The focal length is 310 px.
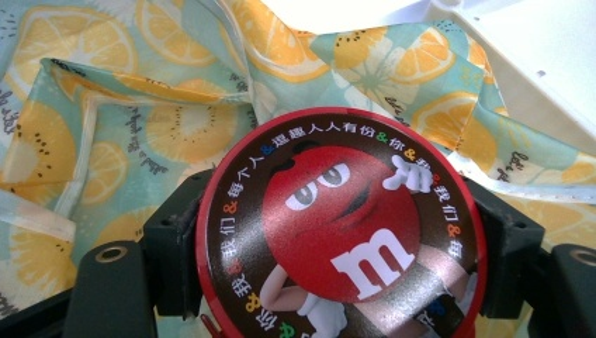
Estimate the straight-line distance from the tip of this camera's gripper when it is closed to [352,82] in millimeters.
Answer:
58

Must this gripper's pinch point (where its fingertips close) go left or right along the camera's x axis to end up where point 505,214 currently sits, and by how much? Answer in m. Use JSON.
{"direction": "right", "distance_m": 0.040}

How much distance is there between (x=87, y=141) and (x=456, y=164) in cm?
17.0

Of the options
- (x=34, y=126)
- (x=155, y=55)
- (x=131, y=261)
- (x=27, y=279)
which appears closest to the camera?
(x=131, y=261)

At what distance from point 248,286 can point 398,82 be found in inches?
4.12

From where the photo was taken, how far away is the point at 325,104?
0.353 feet

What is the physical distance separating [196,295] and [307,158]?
0.04 m

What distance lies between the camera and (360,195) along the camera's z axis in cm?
7.2

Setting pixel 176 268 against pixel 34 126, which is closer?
pixel 176 268

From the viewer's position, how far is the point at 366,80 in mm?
138

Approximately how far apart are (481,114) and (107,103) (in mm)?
175

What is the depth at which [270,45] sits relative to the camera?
9.6cm

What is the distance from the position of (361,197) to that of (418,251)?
0.68 inches

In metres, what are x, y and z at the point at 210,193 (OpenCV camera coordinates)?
(-0.021, 0.006, 0.073)

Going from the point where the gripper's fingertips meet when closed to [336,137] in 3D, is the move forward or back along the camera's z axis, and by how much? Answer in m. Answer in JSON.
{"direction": "back", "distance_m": 0.036}

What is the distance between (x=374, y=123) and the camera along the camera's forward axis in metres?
0.08

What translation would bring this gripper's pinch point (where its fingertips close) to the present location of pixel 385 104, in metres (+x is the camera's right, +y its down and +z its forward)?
(0.031, -0.037, 0.028)

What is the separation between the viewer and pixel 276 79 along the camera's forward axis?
0.327 feet

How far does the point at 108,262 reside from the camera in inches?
2.42

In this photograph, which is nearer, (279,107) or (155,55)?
(279,107)

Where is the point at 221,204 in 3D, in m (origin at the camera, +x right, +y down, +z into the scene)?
(-0.018, 0.008, 0.071)

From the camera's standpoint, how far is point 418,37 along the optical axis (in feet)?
0.42

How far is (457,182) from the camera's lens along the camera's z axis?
7.6 centimetres

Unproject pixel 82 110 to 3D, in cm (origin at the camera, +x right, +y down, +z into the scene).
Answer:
(-10.2, -2.8, 14.3)

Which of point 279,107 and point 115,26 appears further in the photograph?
point 115,26

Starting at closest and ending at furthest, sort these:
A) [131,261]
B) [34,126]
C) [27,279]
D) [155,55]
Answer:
[131,261] → [27,279] → [34,126] → [155,55]

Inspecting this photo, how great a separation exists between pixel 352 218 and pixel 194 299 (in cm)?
4.3
